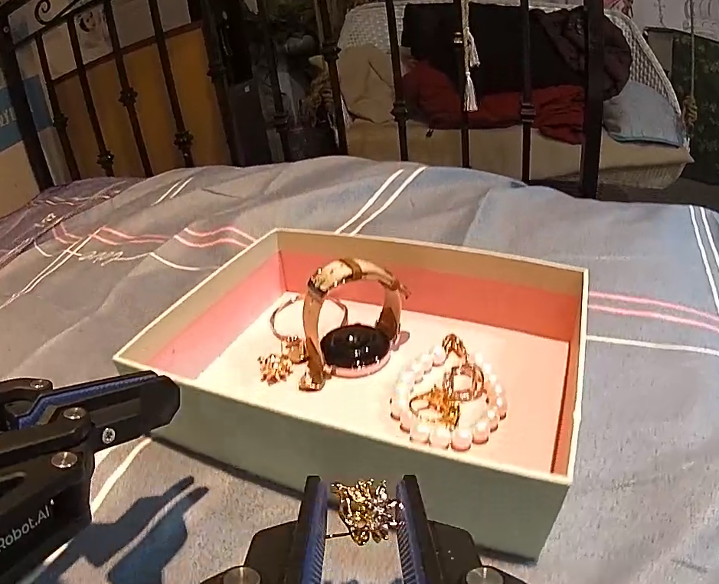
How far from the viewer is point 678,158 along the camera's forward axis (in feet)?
3.608

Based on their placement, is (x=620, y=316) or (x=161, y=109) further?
(x=161, y=109)

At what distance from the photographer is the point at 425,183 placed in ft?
1.468

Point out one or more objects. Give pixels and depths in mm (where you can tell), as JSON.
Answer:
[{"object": "pearl bracelet", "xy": [452, 409]}, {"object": "watch", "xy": [351, 332], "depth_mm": 263}, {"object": "pale open box", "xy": [328, 440], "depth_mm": 154}, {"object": "gold flower brooch", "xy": [367, 509], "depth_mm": 113}]

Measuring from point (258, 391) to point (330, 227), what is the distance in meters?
0.194

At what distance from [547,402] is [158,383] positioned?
0.585 ft

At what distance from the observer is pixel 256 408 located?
162 millimetres

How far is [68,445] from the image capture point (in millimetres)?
102

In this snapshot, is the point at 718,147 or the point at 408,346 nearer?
the point at 408,346

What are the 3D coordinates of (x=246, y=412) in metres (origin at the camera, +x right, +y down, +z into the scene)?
(-0.042, 0.043, 0.166)

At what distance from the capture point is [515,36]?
52.16 inches

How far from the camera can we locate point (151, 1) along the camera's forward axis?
0.732 meters

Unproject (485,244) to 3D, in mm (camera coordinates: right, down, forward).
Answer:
(96, -38, 353)

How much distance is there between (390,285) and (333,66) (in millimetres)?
672

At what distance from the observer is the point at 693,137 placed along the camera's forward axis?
68.23 inches

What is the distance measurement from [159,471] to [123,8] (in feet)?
3.266

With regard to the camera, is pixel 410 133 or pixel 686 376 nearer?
pixel 686 376

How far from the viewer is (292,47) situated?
6.542 ft
